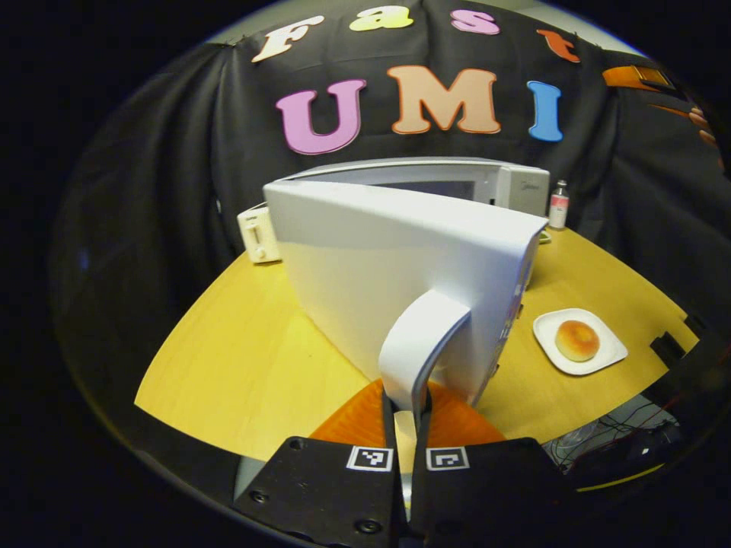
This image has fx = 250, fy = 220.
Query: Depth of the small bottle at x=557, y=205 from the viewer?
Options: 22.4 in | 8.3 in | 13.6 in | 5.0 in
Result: 22.4 in
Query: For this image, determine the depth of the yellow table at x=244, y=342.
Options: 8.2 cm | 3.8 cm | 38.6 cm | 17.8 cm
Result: 38.6 cm
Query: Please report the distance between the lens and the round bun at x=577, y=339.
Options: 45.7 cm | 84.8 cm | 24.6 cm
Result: 24.6 cm
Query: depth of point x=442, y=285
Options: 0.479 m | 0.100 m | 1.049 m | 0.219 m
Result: 0.100 m
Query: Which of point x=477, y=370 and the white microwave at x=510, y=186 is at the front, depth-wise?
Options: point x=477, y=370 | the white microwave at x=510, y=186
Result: point x=477, y=370
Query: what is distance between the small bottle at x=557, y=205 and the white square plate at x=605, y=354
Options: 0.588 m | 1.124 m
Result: 0.588 m
